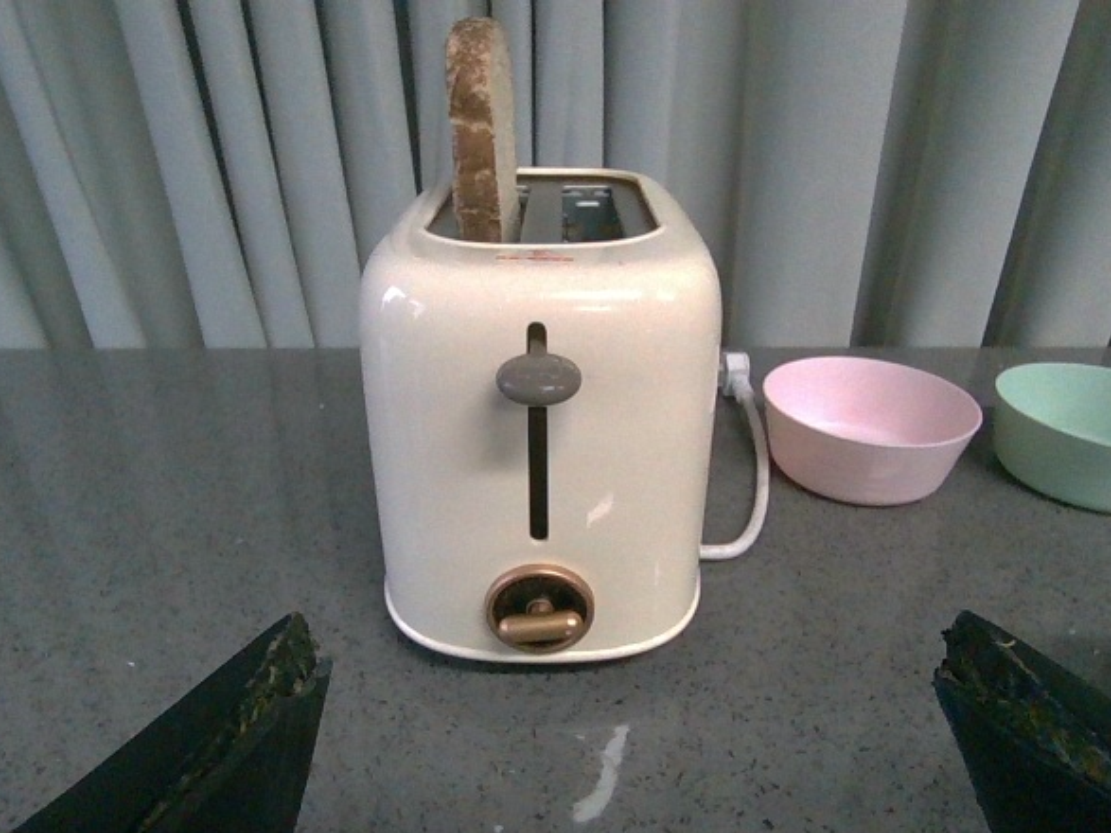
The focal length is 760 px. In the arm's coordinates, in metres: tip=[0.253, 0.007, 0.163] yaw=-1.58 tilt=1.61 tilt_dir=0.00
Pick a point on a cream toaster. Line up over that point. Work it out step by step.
Cream toaster: at (542, 419)
Spot straight below the gripper: below the picture
Error right in the picture ≈ -0.011 m
Error up in the picture ≈ 0.132 m
Picture right, in the arm's axes = (cos(yaw), sin(yaw)) = (cos(-1.58), sin(-1.58)) = (-0.009, -1.000)
Picture up, in the arm's axes = (-sin(yaw), cos(yaw)) = (1.000, -0.009)
Move = error right × picture right + error up × picture up = -0.011 × (-0.009, -1.000) + 0.132 × (1.000, -0.009) = (0.132, 0.010) m
Goal = tip + move = (0.253, 0.007) + (0.132, 0.010) = (0.385, 0.017) m
Distance to move = √(0.132² + 0.010²) = 0.132 m
Lined up already (within 0.02 m)? 0.132 ≥ 0.02, so no
